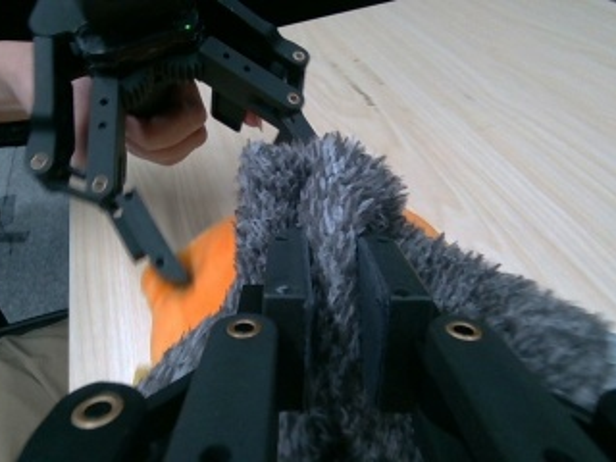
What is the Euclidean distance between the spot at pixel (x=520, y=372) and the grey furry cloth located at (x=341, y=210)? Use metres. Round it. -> 0.05
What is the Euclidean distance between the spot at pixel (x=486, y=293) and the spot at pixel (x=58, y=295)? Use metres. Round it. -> 1.19
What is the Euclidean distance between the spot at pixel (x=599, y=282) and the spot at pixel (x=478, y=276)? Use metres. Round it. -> 0.20
